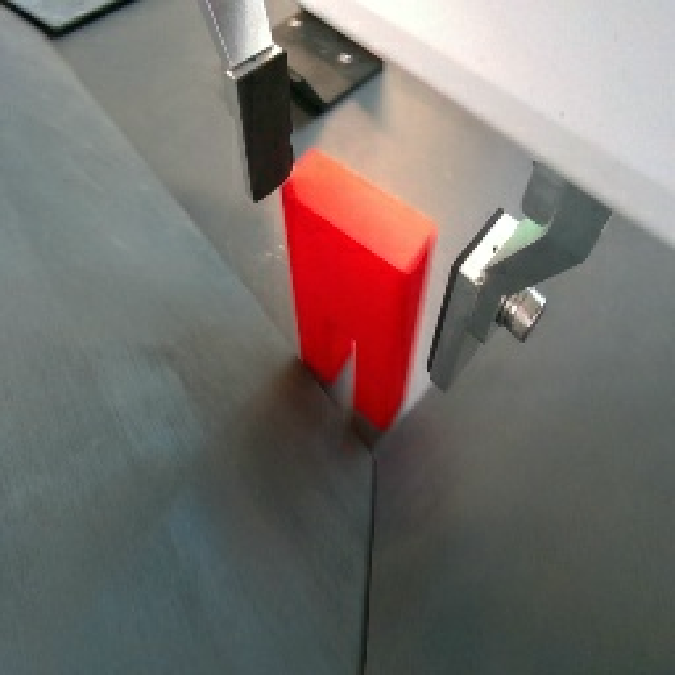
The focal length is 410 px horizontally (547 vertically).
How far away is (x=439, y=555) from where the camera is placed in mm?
138

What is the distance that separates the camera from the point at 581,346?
174mm

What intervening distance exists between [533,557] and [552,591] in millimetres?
10

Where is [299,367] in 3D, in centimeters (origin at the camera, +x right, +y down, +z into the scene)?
(-1.7, 1.3, 23.4)

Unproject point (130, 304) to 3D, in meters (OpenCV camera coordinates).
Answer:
(-0.090, -0.011, 0.185)

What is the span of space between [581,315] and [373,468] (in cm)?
11.3

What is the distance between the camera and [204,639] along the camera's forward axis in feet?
0.349

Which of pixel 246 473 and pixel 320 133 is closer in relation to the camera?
pixel 246 473

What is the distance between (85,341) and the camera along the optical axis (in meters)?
0.155

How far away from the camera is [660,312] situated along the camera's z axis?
0.159 m

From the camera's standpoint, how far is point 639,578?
0.315ft

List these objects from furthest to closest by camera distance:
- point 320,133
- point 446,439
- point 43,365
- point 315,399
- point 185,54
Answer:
point 185,54, point 320,133, point 315,399, point 446,439, point 43,365

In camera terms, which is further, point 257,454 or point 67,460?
point 257,454

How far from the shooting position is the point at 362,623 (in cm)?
13.8

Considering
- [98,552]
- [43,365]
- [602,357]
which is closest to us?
[98,552]

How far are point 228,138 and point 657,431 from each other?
336 mm

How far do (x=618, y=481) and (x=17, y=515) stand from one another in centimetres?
16.2

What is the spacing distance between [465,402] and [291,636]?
117 millimetres

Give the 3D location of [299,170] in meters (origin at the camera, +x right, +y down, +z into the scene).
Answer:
(-0.013, -0.054, 0.176)

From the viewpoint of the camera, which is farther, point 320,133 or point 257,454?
point 320,133

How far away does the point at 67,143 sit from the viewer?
0.270 meters

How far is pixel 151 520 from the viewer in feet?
0.396

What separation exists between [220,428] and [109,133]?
26.2cm
